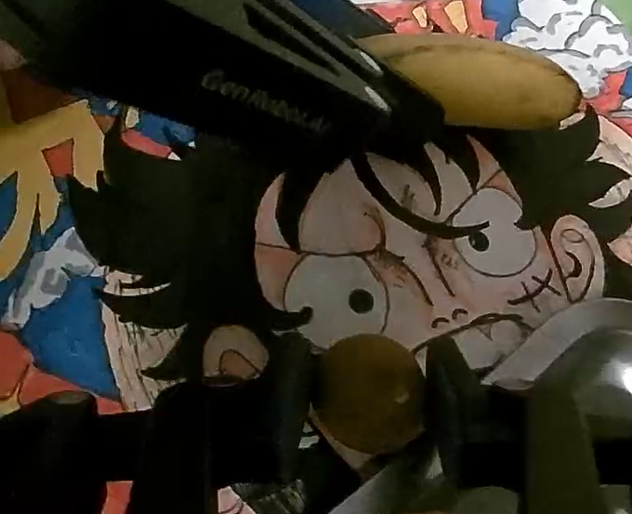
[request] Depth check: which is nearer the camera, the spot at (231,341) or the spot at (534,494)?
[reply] the spot at (534,494)
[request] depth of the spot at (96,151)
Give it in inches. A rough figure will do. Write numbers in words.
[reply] seven inches
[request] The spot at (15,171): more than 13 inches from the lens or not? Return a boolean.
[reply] false
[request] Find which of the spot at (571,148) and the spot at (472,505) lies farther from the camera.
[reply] the spot at (571,148)
